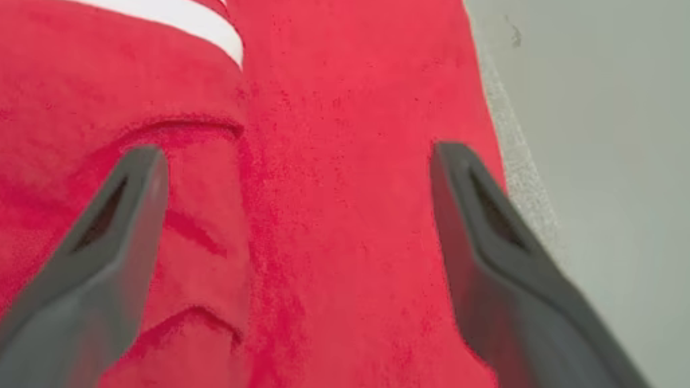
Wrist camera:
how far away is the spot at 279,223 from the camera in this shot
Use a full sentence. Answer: In camera coordinates, the spot at 279,223 has a depth of 20.0 cm.
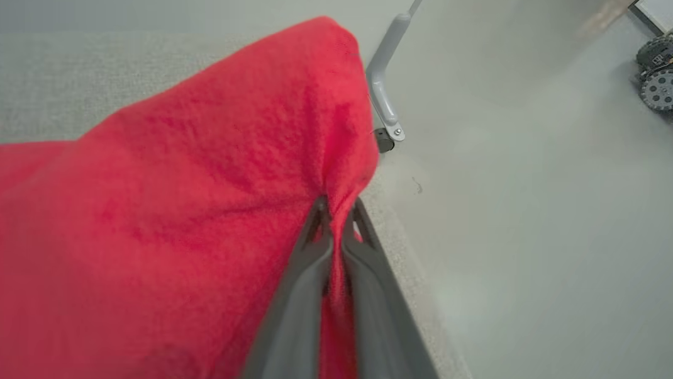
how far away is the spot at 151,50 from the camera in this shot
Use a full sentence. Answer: In camera coordinates, the spot at 151,50 has a depth of 22.9 cm.
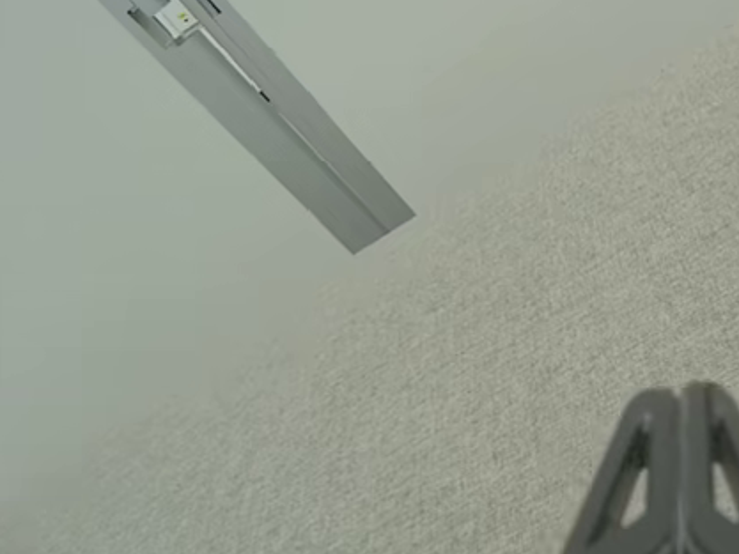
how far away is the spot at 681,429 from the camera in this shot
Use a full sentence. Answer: In camera coordinates, the spot at 681,429 has a depth of 8.8 cm.
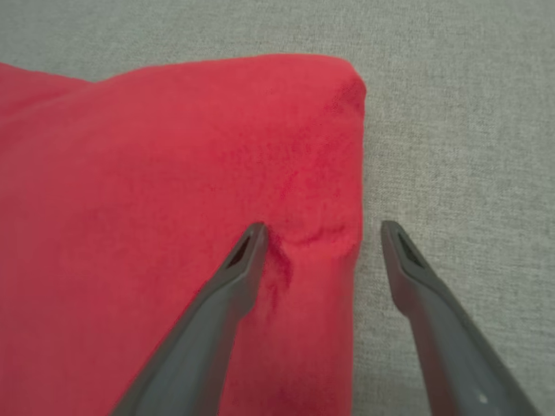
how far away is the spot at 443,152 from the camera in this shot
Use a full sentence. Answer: In camera coordinates, the spot at 443,152 has a depth of 12.5 cm.
